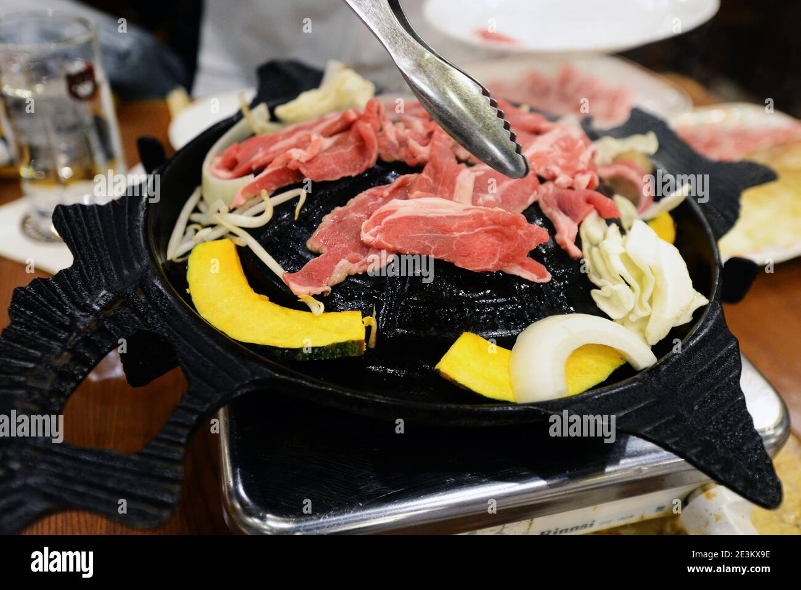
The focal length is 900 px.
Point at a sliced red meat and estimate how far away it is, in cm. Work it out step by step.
Position in the image: (457, 235)
Opposite edges: (368, 219), (545, 240)
Size in pixels = √((545 − 368)² + (240 − 219)²) = 178 px
True size ≈ 8.4 cm
Depth = focal length × true size ÷ size in pixels = 900 × 8.4 ÷ 178 = 42.5 cm
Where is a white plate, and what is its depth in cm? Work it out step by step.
Position in the image: (595, 66)
Opposite edges: (465, 63), (688, 97)
Size in pixels = √((688 − 465)² + (97 − 63)²) = 226 px
True size ≈ 22.7 cm
Depth = focal length × true size ÷ size in pixels = 900 × 22.7 ÷ 226 = 90.4 cm
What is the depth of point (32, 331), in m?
0.38
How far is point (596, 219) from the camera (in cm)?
46.1
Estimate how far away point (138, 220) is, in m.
0.44
